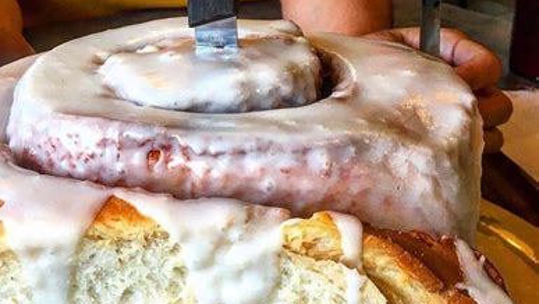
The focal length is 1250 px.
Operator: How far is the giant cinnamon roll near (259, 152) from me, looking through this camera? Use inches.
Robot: 19.1 inches.
